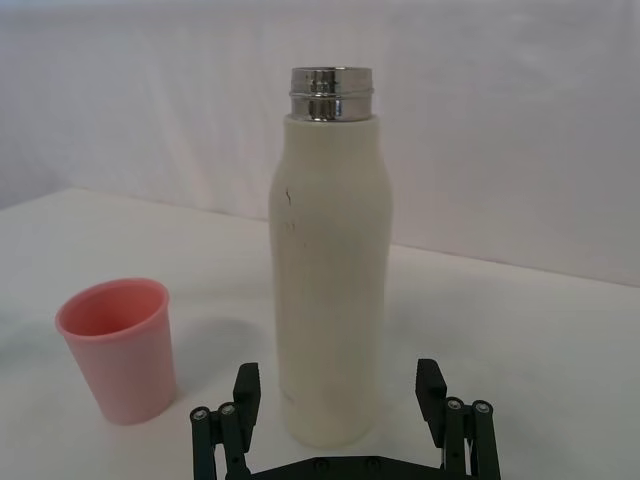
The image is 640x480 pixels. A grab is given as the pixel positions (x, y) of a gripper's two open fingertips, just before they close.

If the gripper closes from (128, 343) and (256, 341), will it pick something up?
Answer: No

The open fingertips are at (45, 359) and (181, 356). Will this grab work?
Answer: Yes

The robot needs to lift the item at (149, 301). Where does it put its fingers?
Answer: [[49, 365], [190, 319]]

